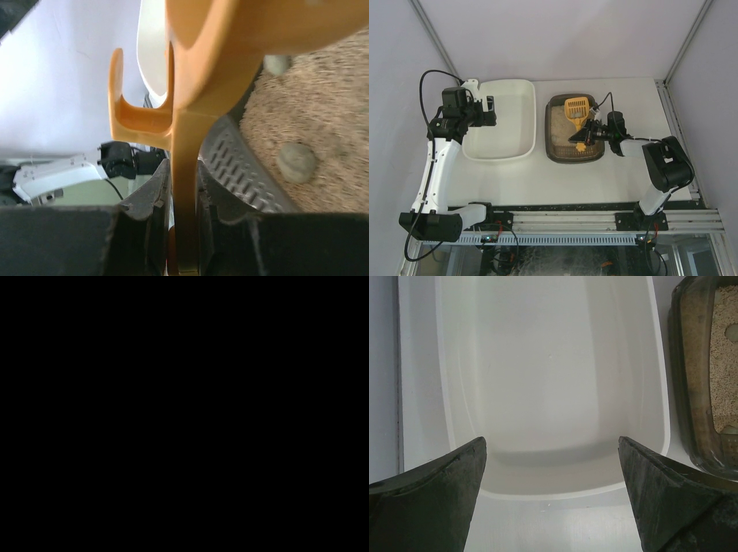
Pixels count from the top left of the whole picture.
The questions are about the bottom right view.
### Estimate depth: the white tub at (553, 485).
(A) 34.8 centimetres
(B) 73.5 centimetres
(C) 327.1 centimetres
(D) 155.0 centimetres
(A)

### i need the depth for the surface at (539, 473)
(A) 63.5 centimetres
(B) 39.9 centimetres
(B)

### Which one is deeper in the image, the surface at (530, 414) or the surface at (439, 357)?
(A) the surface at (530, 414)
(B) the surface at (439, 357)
(A)

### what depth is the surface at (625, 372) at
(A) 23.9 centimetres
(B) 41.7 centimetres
(B)

